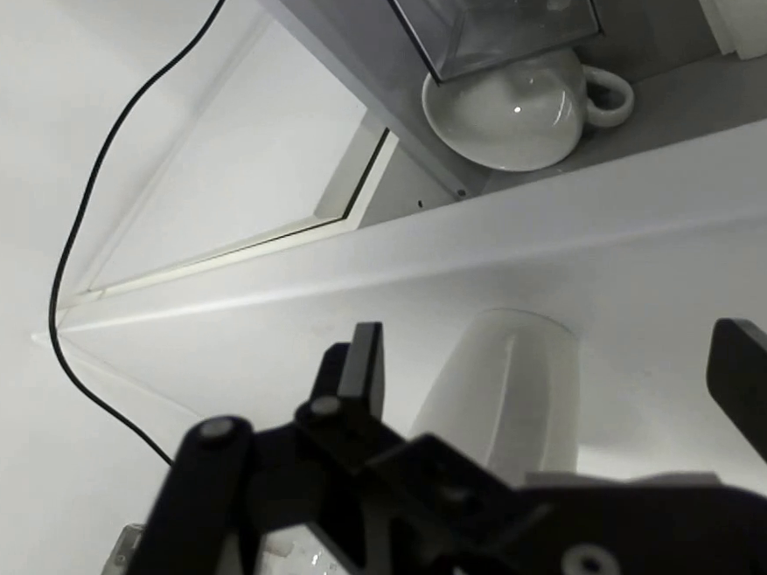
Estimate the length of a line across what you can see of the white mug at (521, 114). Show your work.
Real size ≈ 12.0 cm
Endpoints: (435, 131), (632, 93)
Size in pixels = sqrt((632 - 435)^2 + (131 - 93)^2) = 201 px
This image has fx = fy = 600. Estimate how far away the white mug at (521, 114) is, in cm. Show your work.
Depth = focal length * real size / size in pixels = 600 * 12.0 / 201 = 35.8 cm
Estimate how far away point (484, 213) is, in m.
0.237
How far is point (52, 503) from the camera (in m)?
0.776
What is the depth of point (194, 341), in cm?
48.8
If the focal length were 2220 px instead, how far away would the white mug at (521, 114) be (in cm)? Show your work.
Depth = focal length * real size / size in pixels = 2220 * 12.0 / 201 = 132.5 cm
